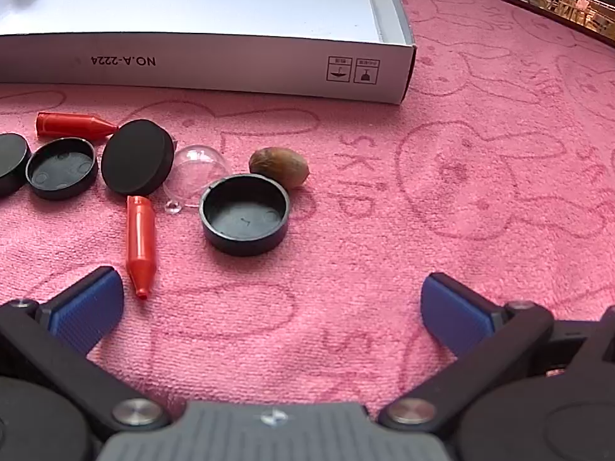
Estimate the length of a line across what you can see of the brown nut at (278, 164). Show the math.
Actual size ≈ 2.4 cm
Edges: (254, 152), (306, 178)
Size in pixels = √((306 - 254)² + (178 - 152)²) = 58 px
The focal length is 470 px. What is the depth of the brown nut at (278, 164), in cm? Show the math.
Distance = focal length × actual size / size in pixels = 470 × 2.4 / 58 = 19.4 cm
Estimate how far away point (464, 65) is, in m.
0.29
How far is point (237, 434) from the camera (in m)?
0.05
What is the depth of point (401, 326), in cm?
14.9
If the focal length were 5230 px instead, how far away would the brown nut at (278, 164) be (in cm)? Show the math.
Distance = focal length × actual size / size in pixels = 5230 × 2.4 / 58 = 216.4 cm
